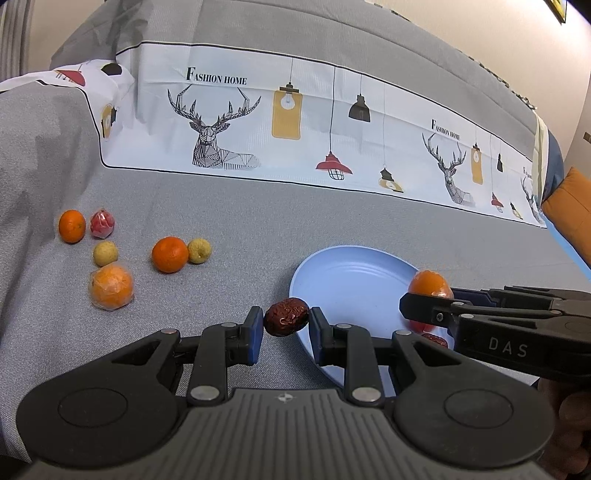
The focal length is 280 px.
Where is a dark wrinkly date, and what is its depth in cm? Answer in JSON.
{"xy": [286, 317], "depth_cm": 14.3}
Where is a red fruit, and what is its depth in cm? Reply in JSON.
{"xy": [101, 222], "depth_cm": 25.5}
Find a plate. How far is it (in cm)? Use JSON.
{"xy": [358, 285], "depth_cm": 30.1}
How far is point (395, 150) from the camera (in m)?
0.596
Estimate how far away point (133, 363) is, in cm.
7.3
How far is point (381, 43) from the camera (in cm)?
51.7
